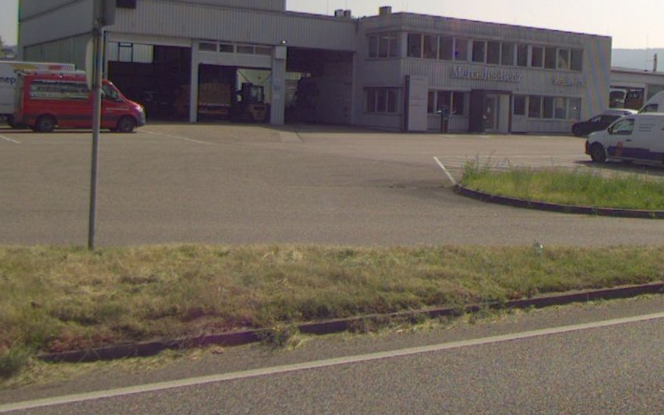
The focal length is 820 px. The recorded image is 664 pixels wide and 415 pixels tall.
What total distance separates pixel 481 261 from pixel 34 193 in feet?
28.5

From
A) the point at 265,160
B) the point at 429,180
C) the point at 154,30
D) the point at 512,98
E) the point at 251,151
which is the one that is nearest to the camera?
the point at 429,180

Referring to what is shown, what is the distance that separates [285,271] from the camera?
22.8ft

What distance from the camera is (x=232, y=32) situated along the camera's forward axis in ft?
152

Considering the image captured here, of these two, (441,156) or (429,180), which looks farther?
(441,156)

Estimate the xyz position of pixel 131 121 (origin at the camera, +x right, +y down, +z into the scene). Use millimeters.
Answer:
(-8585, -3599, 35964)

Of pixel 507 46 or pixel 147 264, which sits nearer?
pixel 147 264

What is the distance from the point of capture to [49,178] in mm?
15918

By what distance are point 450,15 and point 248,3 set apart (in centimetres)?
1193

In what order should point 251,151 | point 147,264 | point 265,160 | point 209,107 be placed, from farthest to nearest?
1. point 209,107
2. point 251,151
3. point 265,160
4. point 147,264

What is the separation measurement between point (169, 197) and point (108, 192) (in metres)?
1.15

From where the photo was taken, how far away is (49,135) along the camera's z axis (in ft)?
91.8

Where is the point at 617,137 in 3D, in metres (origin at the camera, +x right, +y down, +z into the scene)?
(9.65, -2.25, 27.16)

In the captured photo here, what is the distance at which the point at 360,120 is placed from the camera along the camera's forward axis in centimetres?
5021

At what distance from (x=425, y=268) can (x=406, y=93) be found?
39.7 meters

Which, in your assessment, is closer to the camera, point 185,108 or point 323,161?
point 323,161

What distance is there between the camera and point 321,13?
49178 millimetres

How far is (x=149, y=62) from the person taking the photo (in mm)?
66698

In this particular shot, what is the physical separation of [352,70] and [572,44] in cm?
1519

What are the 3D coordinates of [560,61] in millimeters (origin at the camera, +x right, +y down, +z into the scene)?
(15735, -9620, 55154)

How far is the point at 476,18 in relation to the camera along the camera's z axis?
1930 inches

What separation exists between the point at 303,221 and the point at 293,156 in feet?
39.1

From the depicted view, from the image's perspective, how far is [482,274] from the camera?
24.2ft
